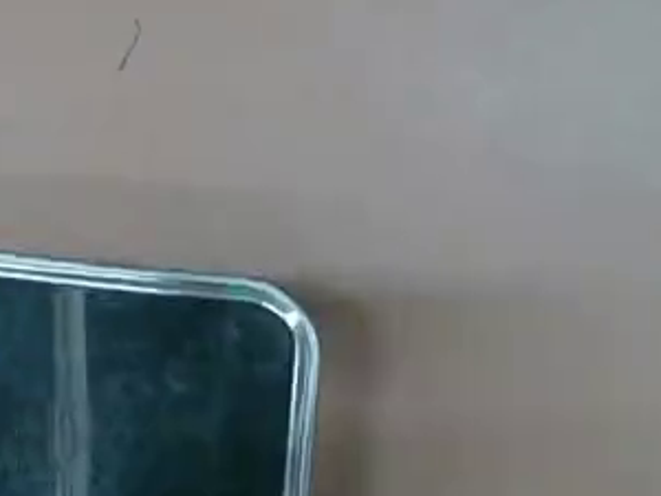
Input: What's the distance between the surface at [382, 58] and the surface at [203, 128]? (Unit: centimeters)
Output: 7.1 centimeters
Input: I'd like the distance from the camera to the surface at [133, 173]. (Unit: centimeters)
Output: 33.3 centimeters
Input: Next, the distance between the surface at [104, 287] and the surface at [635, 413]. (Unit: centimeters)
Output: 19.6 centimeters
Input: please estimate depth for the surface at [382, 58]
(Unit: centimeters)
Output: 31.6 centimeters
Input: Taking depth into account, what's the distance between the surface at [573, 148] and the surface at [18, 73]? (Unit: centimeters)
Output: 21.6 centimeters
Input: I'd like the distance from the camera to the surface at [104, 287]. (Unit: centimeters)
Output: 32.6 centimeters
